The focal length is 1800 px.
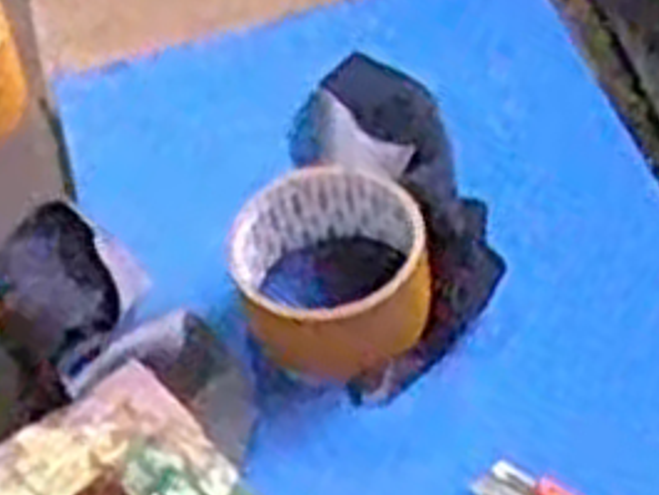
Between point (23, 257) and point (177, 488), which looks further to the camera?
point (23, 257)

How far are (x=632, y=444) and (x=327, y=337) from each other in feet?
0.449

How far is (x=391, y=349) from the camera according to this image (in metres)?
0.762

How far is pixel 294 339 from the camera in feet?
2.520

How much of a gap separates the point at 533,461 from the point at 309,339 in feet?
0.362

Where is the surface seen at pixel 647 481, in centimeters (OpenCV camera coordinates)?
(12.5, 9.2, 70.5)

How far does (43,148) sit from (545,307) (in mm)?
257

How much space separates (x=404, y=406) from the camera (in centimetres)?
75.2

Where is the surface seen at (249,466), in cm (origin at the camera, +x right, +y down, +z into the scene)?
(-3.3, 9.0, 73.8)

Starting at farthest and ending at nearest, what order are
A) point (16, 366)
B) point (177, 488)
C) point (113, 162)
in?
point (113, 162)
point (16, 366)
point (177, 488)

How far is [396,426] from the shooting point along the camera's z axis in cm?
74.4

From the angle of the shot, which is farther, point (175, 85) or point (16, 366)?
point (175, 85)

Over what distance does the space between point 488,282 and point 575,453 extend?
93mm

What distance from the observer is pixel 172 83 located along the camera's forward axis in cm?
87.1

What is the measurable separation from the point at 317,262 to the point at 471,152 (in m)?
0.097

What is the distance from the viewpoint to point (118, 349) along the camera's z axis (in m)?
0.741

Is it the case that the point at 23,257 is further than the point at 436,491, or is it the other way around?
the point at 23,257

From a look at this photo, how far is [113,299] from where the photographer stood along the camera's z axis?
77.4cm

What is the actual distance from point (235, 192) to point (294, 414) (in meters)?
0.121

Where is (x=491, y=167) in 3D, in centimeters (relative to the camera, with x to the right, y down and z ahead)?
(7.3, -3.6, 81.1)

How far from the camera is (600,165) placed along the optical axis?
0.820 meters

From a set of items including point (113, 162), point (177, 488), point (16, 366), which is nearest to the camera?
point (177, 488)

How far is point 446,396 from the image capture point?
2.465 ft
